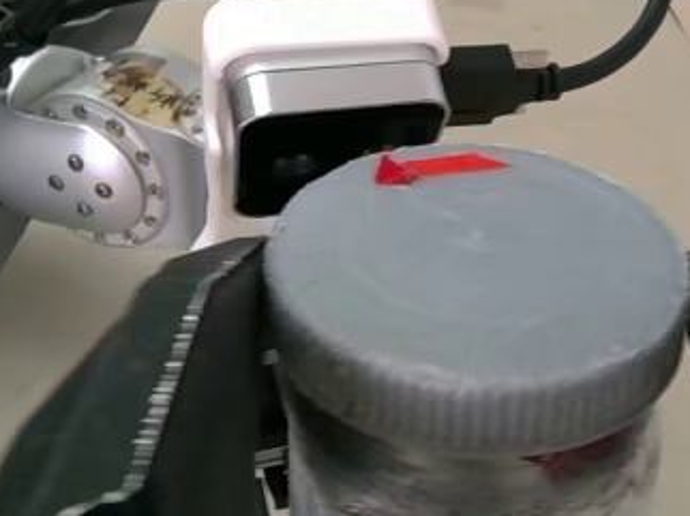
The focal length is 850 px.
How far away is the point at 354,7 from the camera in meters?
0.161

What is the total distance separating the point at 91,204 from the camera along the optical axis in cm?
27.2

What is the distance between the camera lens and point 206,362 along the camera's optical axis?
77 millimetres

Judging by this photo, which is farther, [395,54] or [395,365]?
[395,54]

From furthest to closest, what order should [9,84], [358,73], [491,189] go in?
1. [9,84]
2. [358,73]
3. [491,189]

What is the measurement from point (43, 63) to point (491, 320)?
0.215 meters

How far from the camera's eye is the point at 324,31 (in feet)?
0.516

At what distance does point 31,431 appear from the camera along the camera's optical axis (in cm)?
6.7

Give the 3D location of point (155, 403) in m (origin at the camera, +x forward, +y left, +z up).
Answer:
(0.067, 0.014, -0.011)

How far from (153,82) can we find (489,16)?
41.0 cm

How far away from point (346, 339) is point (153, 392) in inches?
0.92

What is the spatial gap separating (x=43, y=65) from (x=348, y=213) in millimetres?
191

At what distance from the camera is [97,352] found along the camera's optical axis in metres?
0.073

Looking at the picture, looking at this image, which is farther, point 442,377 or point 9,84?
point 9,84

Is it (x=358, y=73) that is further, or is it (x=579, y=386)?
(x=358, y=73)

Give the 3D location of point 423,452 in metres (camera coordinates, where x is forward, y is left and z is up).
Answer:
(0.087, -0.008, -0.020)

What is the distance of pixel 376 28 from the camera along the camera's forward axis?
0.521 feet

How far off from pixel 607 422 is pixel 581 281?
0.62 inches

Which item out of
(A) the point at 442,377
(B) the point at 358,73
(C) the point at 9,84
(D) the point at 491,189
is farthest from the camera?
(C) the point at 9,84

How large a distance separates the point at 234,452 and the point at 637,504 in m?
0.051

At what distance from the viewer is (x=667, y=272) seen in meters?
0.094

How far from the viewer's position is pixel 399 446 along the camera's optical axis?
8.8cm

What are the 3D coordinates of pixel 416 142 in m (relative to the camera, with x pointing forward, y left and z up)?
(0.170, -0.015, 0.024)
